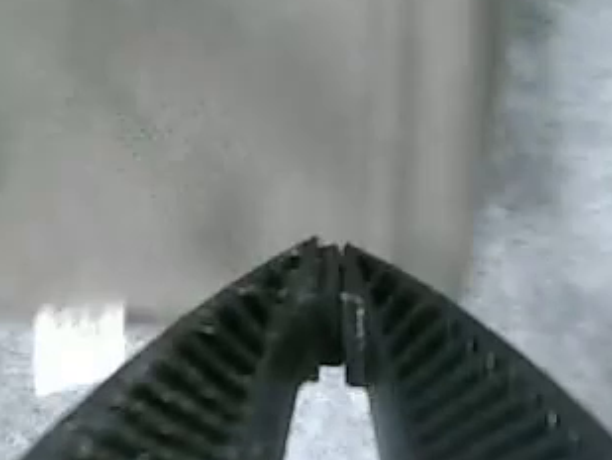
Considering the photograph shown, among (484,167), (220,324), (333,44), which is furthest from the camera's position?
(484,167)

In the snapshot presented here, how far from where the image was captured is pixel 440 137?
6.53 inches

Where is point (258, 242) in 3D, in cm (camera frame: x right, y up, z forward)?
(-0.9, -0.2, 17.6)

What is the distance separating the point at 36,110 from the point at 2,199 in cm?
1.9

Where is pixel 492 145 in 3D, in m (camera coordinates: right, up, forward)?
(0.039, 0.017, 0.184)

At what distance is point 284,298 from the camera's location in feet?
0.37

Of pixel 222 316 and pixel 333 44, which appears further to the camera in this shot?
pixel 333 44

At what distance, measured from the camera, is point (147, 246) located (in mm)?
180

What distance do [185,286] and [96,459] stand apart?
0.09 metres

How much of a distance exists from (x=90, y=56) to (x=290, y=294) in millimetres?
75

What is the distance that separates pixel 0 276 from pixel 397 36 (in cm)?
9.1

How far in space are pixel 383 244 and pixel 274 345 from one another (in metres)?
0.07

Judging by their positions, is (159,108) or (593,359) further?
(593,359)

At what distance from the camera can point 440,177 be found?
0.554 ft

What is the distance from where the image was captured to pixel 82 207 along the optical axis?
0.18 meters

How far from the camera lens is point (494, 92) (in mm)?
176

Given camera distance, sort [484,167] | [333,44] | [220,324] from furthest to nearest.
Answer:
[484,167], [333,44], [220,324]

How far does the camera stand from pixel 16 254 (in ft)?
0.60

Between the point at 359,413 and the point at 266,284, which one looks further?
the point at 359,413

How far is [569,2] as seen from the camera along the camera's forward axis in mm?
169

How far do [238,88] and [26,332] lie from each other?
0.09 m

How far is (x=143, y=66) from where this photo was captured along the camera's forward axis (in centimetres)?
16.5

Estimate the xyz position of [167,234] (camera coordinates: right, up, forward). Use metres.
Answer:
(-0.027, -0.001, 0.178)
